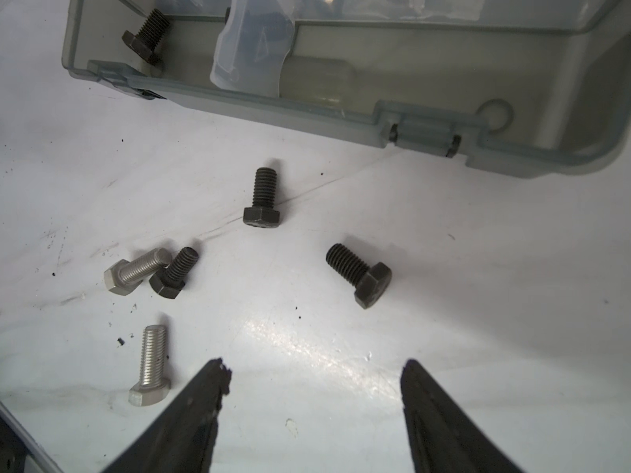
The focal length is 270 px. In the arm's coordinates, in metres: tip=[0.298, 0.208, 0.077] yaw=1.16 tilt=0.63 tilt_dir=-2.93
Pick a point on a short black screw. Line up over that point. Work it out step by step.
Short black screw: pixel (260, 215)
Where the gripper would land: (351, 319)
Error right in the picture ~ -0.048 m
Error up in the picture ~ 0.057 m
Picture right, in the arm's axes = (cos(yaw), sin(yaw)) = (cos(1.16), sin(1.16)) = (0.399, 0.917)
Picture up, in the arm's axes = (-sin(yaw), cos(yaw)) = (-0.917, 0.399)
Move = error right * picture right + error up * picture up = -0.048 * (0.399, 0.917) + 0.057 * (-0.917, 0.399) = (-0.071, -0.021) m
Target = tip + move = (0.298, 0.208) + (-0.071, -0.021) = (0.227, 0.187) m
Distance to move = sqrt((-0.071)**2 + (-0.021)**2) = 0.074 m
Lined up before the move (within 0.02 m)? 0.074 >= 0.02, so no
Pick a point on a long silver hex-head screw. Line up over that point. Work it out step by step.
Long silver hex-head screw: pixel (150, 390)
Where the gripper would land: (351, 319)
Error right in the picture ~ -0.147 m
Error up in the picture ~ -0.061 m
Picture right, in the arm's axes = (cos(yaw), sin(yaw)) = (cos(1.16), sin(1.16)) = (0.399, 0.917)
Picture up, in the arm's axes = (-sin(yaw), cos(yaw)) = (-0.917, 0.399)
Move = error right * picture right + error up * picture up = -0.147 * (0.399, 0.917) + (-0.061) * (-0.917, 0.399) = (-0.003, -0.159) m
Target = tip + move = (0.298, 0.208) + (-0.003, -0.159) = (0.295, 0.049) m
Distance to move = sqrt((-0.003)**2 + (-0.159)**2) = 0.159 m
Lined up before the move (within 0.02 m)? 0.159 >= 0.02, so no
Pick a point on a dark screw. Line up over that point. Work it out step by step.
Dark screw: pixel (371, 280)
Where the gripper would land: (351, 319)
Error right in the picture ~ 0.015 m
Error up in the picture ~ 0.025 m
Picture right, in the arm's axes = (cos(yaw), sin(yaw)) = (cos(1.16), sin(1.16)) = (0.399, 0.917)
Picture up, in the arm's axes = (-sin(yaw), cos(yaw)) = (-0.917, 0.399)
Move = error right * picture right + error up * picture up = 0.015 * (0.399, 0.917) + 0.025 * (-0.917, 0.399) = (-0.017, 0.024) m
Target = tip + move = (0.298, 0.208) + (-0.017, 0.024) = (0.281, 0.232) m
Distance to move = sqrt((-0.017)**2 + 0.024**2) = 0.029 m
Lined up before the move (within 0.02 m)? 0.029 >= 0.02, so no
